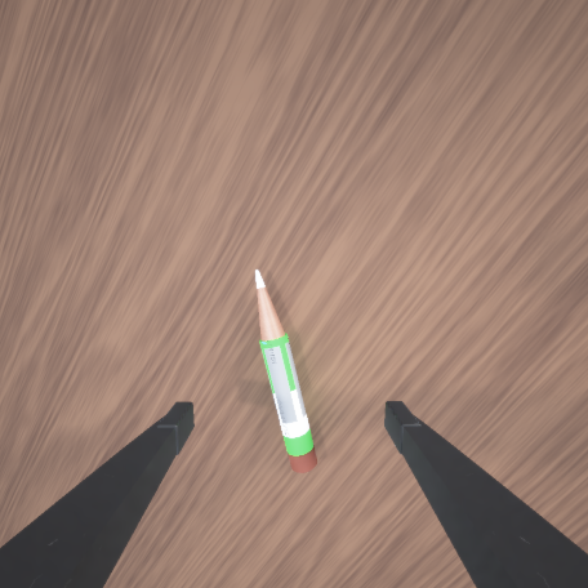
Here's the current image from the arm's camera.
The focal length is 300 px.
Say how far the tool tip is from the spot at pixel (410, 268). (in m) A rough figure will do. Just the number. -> 0.10
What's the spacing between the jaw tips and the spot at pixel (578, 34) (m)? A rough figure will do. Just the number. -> 0.21
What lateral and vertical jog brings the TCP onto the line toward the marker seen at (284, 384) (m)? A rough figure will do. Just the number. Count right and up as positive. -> [+0.00, +0.01]
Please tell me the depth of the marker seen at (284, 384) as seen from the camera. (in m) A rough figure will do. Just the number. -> 0.17
